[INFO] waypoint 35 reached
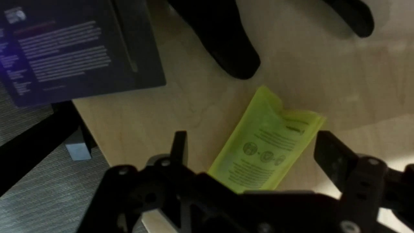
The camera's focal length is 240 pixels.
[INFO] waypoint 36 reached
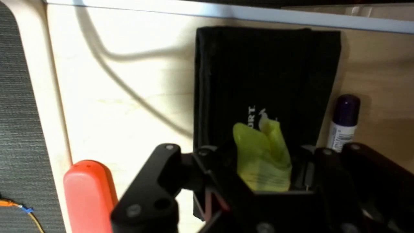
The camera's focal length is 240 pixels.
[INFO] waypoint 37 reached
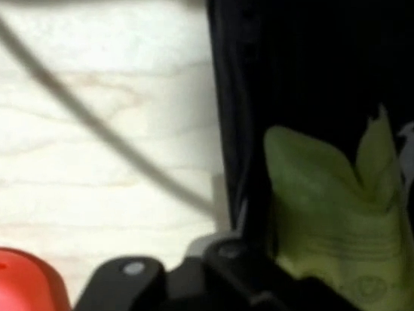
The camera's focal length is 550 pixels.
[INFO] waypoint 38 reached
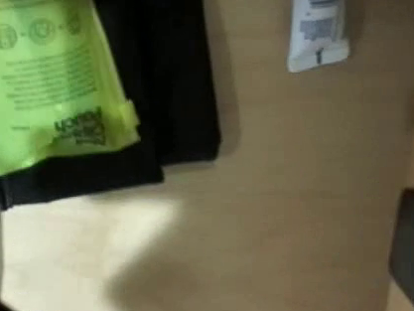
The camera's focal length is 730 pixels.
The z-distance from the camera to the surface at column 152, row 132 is 295 millimetres.
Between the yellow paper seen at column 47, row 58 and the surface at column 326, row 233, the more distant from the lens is the surface at column 326, row 233.
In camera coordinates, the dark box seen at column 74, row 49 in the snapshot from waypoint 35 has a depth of 147 millimetres.
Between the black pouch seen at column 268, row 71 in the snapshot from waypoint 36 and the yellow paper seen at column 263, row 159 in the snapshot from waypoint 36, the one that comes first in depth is the yellow paper.
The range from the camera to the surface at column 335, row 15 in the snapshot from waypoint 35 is 158 millimetres.
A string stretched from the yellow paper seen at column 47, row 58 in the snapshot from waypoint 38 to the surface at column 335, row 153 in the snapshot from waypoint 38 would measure 141 millimetres.
